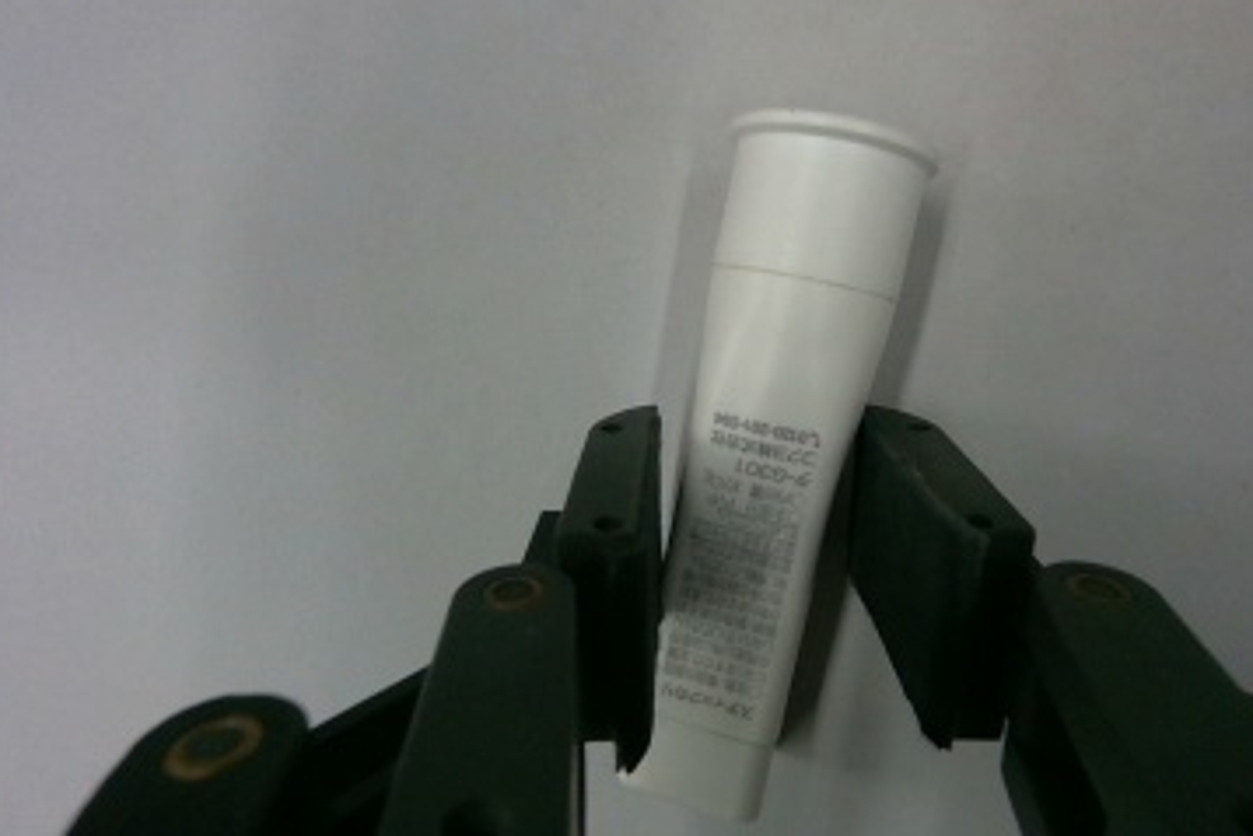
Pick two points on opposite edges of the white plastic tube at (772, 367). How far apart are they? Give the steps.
Physical size: about 8.8 cm
Endpoints: (657, 791), (842, 116)
Size in the image = sqrt((842 - 657)^2 + (791 - 116)^2) = 700 px
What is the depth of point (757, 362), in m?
0.09
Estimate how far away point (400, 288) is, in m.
0.13
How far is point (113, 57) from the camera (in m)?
0.14
